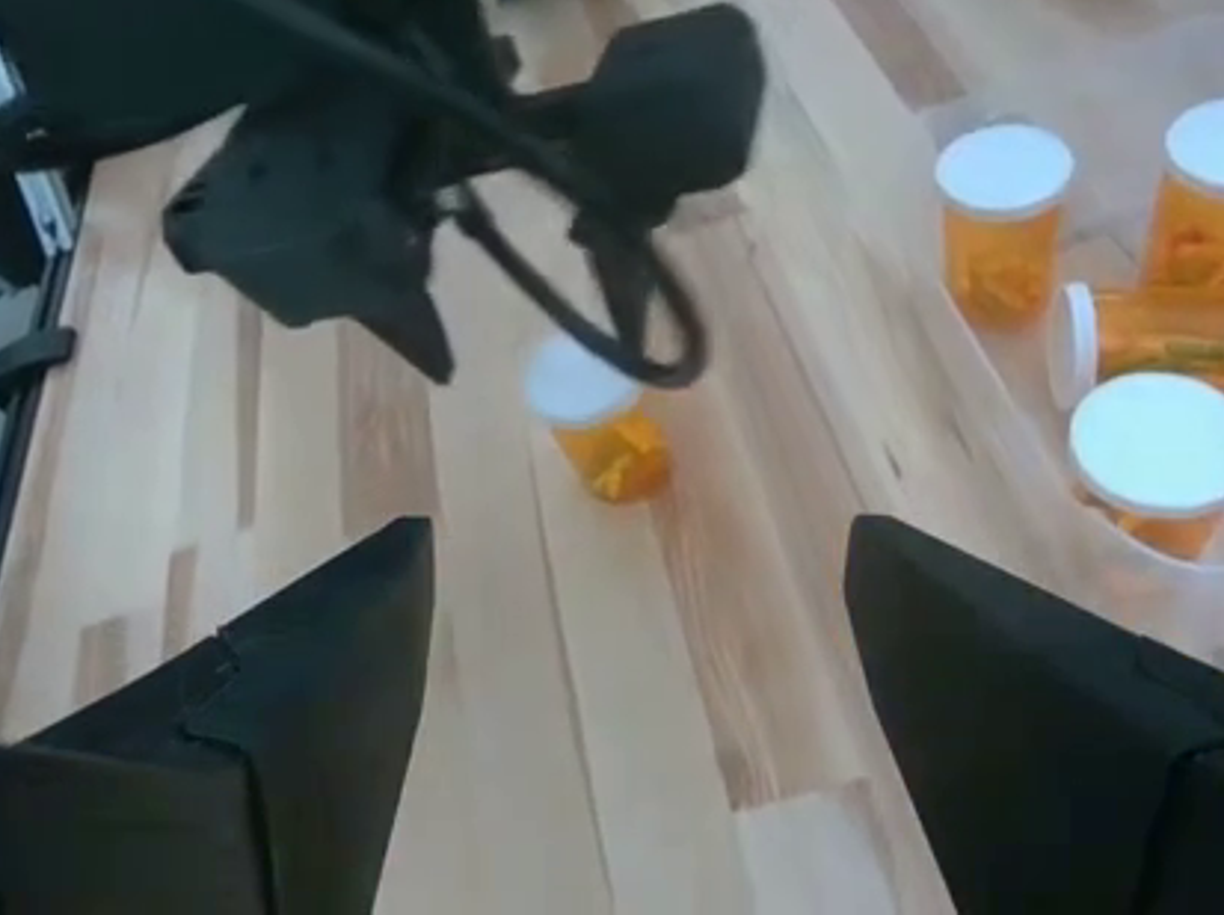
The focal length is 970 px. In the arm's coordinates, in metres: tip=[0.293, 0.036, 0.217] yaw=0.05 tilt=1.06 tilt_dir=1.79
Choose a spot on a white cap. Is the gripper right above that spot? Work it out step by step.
White cap: at (1163, 442)
Where the gripper would land: below the image
Error right in the image ≈ 0.118 m
Error up in the image ≈ 0.100 m
Image right, in the arm's axes = (cos(yaw), sin(yaw)) = (cos(0.05), sin(0.05)) = (0.999, 0.050)
Image up, in the arm's axes = (-sin(yaw), cos(yaw)) = (-0.050, 0.999)
Move = error right · image right + error up · image up = 0.118 · (0.999, 0.050) + 0.100 · (-0.050, 0.999) = (0.113, 0.106) m
Target = tip + move = (0.293, 0.036) + (0.113, 0.106) = (0.406, 0.142) m
Distance to move = √(0.113² + 0.106²) = 0.155 m
Lined up (within 0.02 m)? 0.155 ≥ 0.02, so no
